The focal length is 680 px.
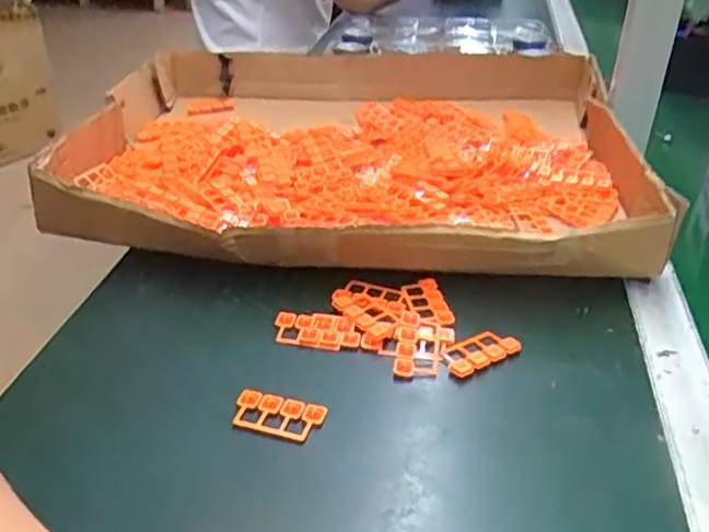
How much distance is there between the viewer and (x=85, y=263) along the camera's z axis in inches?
91.02

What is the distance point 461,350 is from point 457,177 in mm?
222

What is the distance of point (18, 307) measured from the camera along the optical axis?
2248 millimetres

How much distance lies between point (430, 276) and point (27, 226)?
2162 millimetres

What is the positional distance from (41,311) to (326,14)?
58.14 inches

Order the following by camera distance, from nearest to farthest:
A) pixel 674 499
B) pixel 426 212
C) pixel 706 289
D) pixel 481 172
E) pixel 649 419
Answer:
1. pixel 674 499
2. pixel 649 419
3. pixel 426 212
4. pixel 481 172
5. pixel 706 289

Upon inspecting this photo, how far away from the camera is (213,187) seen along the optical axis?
599 millimetres

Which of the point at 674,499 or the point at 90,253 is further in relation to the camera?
the point at 90,253

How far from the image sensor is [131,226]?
1.681 feet

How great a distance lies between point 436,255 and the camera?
512 millimetres

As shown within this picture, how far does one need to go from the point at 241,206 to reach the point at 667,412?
1.172 feet

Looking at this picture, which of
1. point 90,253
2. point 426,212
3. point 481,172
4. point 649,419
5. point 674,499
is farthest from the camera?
point 90,253

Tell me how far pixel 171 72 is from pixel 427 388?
0.550 meters

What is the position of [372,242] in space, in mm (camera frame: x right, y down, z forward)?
(13, -17, 500)

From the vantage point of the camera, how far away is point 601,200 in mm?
602

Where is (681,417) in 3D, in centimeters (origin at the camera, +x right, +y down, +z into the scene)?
(19.8, 9.2, 41.4)

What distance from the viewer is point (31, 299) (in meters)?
2.252

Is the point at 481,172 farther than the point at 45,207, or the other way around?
the point at 481,172

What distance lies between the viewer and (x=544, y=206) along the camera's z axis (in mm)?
596

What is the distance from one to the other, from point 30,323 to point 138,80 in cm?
174.8

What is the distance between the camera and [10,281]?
88.95 inches

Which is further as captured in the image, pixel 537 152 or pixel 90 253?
pixel 90 253

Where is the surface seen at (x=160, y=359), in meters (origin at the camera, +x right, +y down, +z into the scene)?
(-0.135, 0.065, 0.476)
